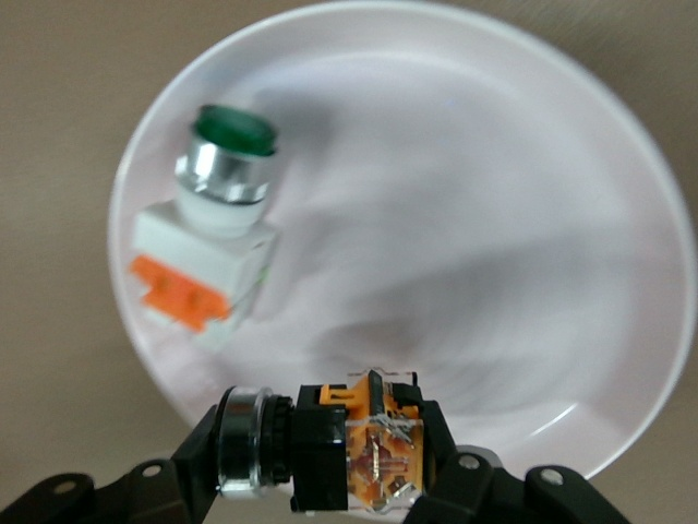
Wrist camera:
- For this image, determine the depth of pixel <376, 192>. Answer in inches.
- 5.4 inches
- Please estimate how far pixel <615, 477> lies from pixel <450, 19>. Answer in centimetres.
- 17.4 centimetres
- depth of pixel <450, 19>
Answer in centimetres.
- 10.2 centimetres
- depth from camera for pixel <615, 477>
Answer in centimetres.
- 16.3 centimetres
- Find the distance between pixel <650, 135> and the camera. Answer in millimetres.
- 115 millimetres
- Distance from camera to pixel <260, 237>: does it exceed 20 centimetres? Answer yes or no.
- no
